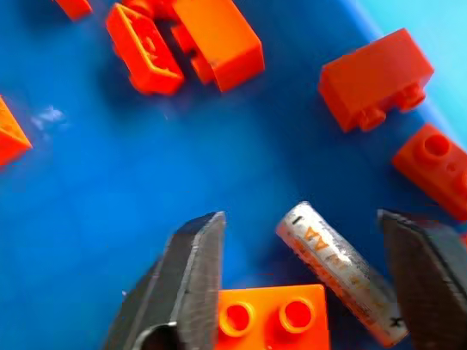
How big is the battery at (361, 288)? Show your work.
True size ~ 4.9 cm
Edges: (288, 211), (406, 336)
Size in the image = sqrt((406 - 288)**2 + (336 - 211)**2) = 172 px
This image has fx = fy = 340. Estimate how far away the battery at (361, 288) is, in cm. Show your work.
Depth = focal length * true size / size in the image = 340 * 4.9 / 172 = 9.7 cm
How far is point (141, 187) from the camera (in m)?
0.13
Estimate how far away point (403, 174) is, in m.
0.12
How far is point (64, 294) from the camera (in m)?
0.12
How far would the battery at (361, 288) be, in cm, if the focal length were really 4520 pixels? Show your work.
Depth = focal length * true size / size in the image = 4520 * 4.9 / 172 = 128.8 cm
